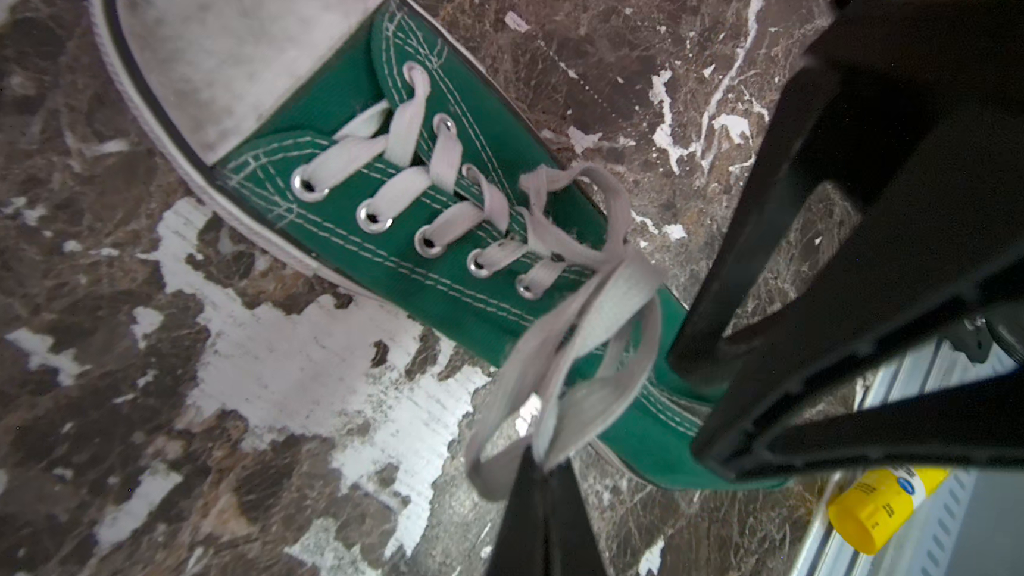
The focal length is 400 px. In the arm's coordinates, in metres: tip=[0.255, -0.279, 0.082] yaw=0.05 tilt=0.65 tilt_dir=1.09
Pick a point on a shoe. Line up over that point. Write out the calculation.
Shoe: at (317, 107)
Where the gripper would land: (470, 388)
Gap right in the picture ≈ -0.054 m
Gap up in the picture ≈ 0.088 m
Picture right, in the arm's axes = (cos(yaw), sin(yaw)) = (cos(0.05), sin(0.05)) = (0.999, 0.050)
Picture up, in the arm's axes = (-sin(yaw), cos(yaw)) = (-0.050, 0.999)
Move = gap right · picture right + gap up · picture up = -0.054 · (0.999, 0.050) + 0.088 · (-0.050, 0.999) = (-0.058, 0.085) m
New position = tip + move = (0.255, -0.279) + (-0.058, 0.085) = (0.197, -0.194) m
Distance to move = √((-0.058)² + 0.085²) = 0.103 m
Lined up already (within 0.02 m)? 0.103 ≥ 0.02, so no
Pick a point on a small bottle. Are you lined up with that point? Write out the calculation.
Small bottle: at (873, 509)
Where the gripper would land: (470, 388)
Gap right in the picture ≈ 0.223 m
Gap up in the picture ≈ -0.078 m
Picture right, in the arm's axes = (cos(yaw), sin(yaw)) = (cos(0.05), sin(0.05)) = (0.999, 0.050)
Picture up, in the arm's axes = (-sin(yaw), cos(yaw)) = (-0.050, 0.999)
Move = gap right · picture right + gap up · picture up = 0.223 · (0.999, 0.050) + (-0.078) · (-0.050, 0.999) = (0.227, -0.067) m
New position = tip + move = (0.255, -0.279) + (0.227, -0.067) = (0.482, -0.346) m
Distance to move = √(0.227² + (-0.067)²) = 0.237 m
Lined up (within 0.02 m)? 0.237 ≥ 0.02, so no
